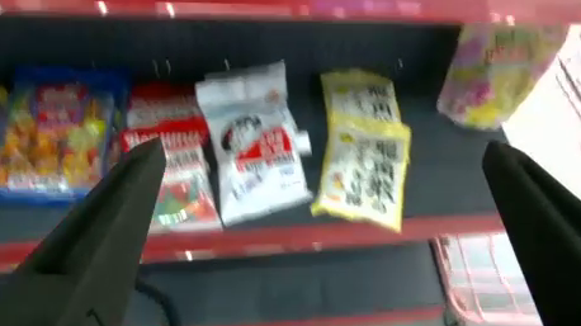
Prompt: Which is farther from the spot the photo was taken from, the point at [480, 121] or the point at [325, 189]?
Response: the point at [480, 121]

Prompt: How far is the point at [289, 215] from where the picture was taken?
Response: 23.6 in

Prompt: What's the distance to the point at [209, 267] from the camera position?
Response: 37.4 in

